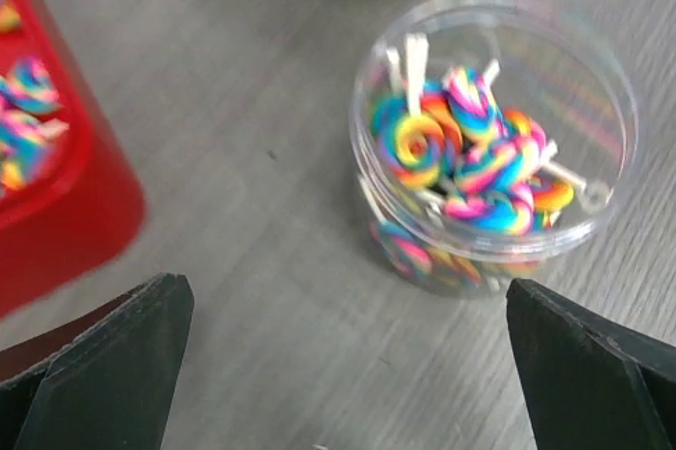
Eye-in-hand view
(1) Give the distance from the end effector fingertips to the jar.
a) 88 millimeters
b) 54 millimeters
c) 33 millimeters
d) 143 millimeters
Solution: d
